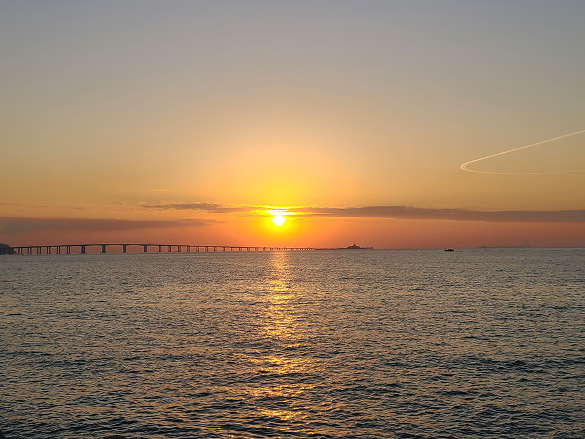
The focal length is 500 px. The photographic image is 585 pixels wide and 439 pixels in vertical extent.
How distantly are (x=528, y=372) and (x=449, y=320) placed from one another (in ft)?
84.0

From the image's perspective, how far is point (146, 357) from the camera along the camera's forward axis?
4116 centimetres

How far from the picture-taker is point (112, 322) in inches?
2427

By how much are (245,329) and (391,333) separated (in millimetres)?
16099

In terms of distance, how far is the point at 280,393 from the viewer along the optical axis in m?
31.1

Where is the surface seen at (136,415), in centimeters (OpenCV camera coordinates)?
(-828, 1043, 2712)

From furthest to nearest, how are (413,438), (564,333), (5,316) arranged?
(5,316) → (564,333) → (413,438)

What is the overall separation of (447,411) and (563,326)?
35.1 m

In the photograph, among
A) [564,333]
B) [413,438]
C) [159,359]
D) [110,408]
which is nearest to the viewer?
[413,438]

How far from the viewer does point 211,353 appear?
4272cm

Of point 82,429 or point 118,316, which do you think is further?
point 118,316

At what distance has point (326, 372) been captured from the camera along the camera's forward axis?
36.5 m

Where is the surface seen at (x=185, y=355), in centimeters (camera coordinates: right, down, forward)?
(-879, 1127, 4196)

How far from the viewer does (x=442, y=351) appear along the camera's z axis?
140 ft

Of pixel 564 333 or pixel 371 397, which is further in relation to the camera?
pixel 564 333

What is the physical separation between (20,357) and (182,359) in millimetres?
13273

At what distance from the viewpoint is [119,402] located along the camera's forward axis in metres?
29.6

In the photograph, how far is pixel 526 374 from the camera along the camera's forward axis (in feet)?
114

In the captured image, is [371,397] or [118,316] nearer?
[371,397]

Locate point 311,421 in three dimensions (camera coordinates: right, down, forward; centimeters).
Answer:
(101, 1042, 2619)

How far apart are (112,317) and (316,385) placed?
1650 inches

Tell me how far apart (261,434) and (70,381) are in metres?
16.7

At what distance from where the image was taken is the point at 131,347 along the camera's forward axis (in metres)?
45.3
